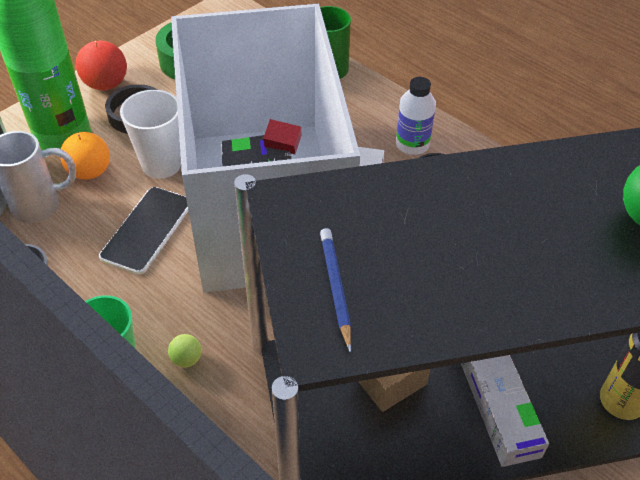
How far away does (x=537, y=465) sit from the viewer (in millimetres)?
888

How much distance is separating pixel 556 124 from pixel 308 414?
5.210ft

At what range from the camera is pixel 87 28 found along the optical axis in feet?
8.321

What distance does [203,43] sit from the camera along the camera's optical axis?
1.104 metres

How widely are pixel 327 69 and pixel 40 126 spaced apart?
1.453 ft

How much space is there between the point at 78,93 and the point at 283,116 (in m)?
0.305

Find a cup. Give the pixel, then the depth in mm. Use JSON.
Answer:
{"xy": [157, 140], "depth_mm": 1113}

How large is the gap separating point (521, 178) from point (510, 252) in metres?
0.096

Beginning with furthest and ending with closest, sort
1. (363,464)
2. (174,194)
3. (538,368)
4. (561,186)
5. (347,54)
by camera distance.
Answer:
(347,54) → (174,194) → (538,368) → (363,464) → (561,186)

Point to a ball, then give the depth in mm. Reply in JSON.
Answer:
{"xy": [184, 350], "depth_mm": 950}

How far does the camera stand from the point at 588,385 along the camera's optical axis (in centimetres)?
95.3

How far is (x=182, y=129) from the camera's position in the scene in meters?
0.928

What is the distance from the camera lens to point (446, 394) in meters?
0.944

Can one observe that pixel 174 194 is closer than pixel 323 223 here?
No

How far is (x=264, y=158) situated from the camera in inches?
39.00

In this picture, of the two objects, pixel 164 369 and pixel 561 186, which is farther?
pixel 164 369

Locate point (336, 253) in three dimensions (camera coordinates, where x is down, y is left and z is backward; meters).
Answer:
(0.012, -0.015, -0.715)

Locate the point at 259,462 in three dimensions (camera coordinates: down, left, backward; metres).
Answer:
(0.250, 0.068, -0.899)

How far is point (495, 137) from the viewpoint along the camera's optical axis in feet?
7.295
